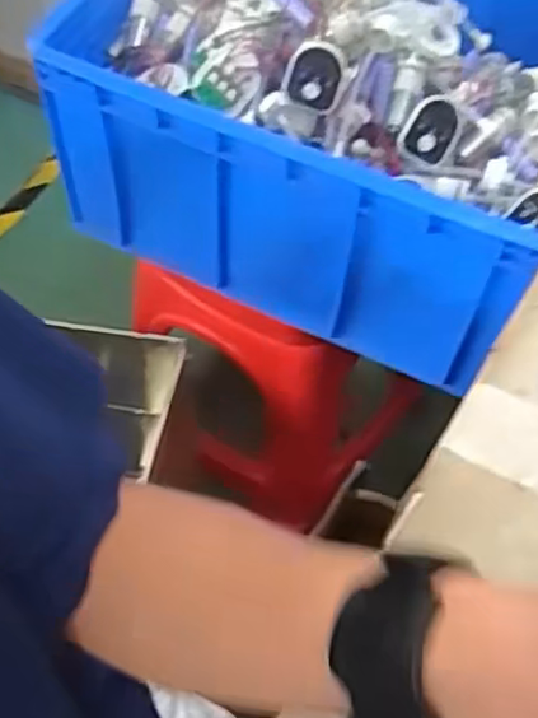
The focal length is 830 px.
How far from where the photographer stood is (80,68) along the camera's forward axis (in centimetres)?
74.9

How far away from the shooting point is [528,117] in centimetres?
81.2

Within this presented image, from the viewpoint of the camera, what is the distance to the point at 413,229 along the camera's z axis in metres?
0.710

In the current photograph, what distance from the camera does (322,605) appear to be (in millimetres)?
281

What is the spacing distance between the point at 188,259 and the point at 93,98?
182 millimetres

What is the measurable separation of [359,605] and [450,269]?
0.494m

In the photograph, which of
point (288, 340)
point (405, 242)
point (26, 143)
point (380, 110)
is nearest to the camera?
point (405, 242)

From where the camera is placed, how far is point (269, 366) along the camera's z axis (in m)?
1.015

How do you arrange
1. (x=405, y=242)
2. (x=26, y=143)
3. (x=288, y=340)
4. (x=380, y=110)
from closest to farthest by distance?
(x=405, y=242) → (x=380, y=110) → (x=288, y=340) → (x=26, y=143)

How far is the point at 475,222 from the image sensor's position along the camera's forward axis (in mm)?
679

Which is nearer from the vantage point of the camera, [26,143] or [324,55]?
[324,55]

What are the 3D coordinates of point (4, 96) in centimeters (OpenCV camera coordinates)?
(-55.5, -53.8, 176.8)

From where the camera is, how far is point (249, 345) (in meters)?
1.014

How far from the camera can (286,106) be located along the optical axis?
2.512 feet

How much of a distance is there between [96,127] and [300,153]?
217 mm

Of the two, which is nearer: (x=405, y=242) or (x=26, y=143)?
(x=405, y=242)

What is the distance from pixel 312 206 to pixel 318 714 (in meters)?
0.534

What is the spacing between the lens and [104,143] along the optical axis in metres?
0.809

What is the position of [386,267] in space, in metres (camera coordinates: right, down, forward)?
(0.101, -0.076, 0.757)

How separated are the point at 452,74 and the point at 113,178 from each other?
337mm

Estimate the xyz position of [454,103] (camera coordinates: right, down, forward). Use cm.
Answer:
(16.6, -22.7, 80.4)

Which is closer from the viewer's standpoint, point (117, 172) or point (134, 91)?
point (134, 91)

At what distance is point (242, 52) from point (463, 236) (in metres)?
0.256
